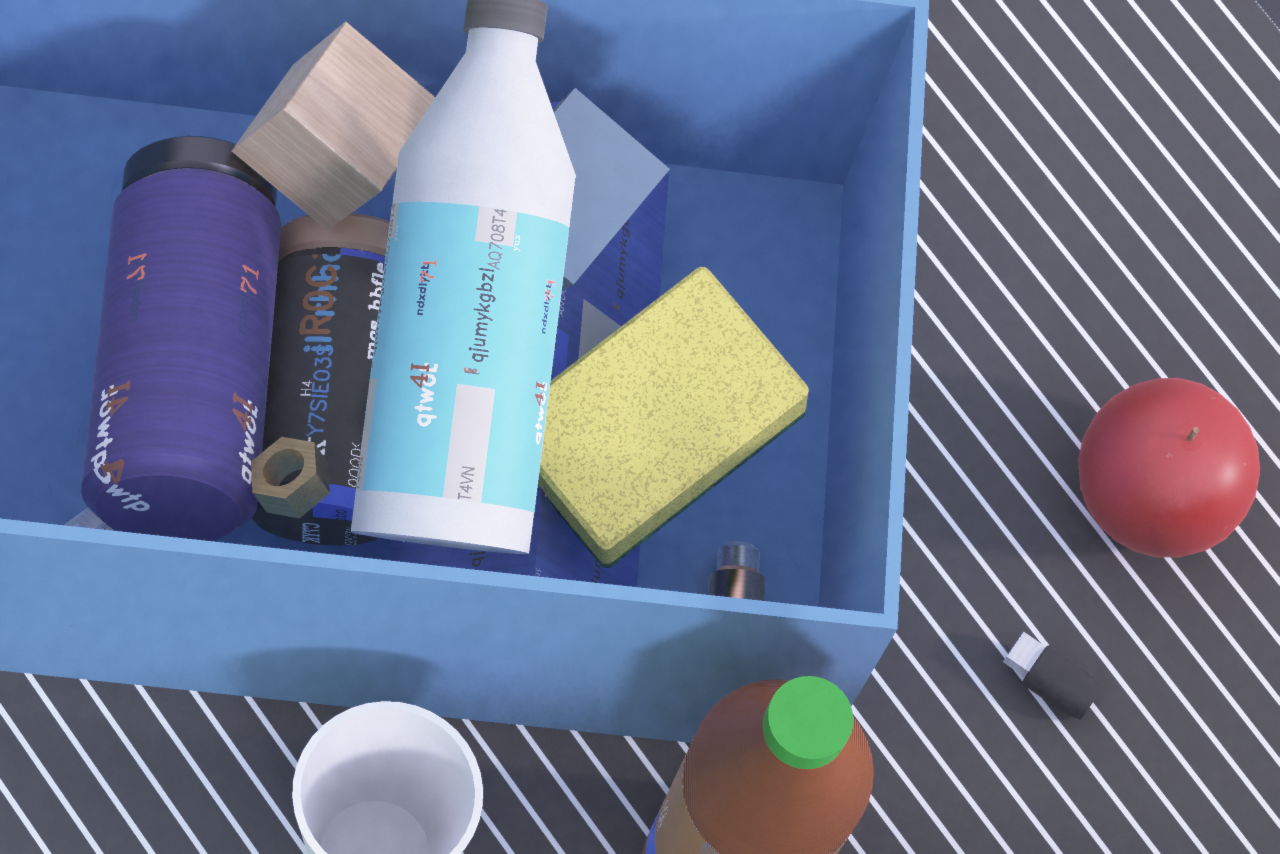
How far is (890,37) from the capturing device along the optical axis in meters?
1.496

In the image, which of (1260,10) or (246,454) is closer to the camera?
(246,454)

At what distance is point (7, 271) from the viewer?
1566 mm

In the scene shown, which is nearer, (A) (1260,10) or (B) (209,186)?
(B) (209,186)

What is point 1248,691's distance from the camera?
1.568 meters

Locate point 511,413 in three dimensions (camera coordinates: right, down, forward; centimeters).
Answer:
(-4.7, -0.5, 136.9)

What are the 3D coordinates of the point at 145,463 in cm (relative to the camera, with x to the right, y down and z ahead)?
(-18.2, 1.3, 139.2)

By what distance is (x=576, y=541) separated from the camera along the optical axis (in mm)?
1470

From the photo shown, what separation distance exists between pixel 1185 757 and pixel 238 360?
42.9cm

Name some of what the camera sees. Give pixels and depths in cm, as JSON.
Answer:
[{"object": "cube", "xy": [335, 126], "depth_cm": 143.5}, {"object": "plug", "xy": [1053, 676], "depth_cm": 154.3}]

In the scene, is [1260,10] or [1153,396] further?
[1260,10]

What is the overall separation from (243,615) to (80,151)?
266 millimetres

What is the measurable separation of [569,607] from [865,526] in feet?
0.438

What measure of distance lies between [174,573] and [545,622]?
0.138 meters

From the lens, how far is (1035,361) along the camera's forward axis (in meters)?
1.610

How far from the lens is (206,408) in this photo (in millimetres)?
1405

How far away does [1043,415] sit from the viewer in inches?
63.06

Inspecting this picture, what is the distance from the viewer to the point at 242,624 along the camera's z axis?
143.0cm
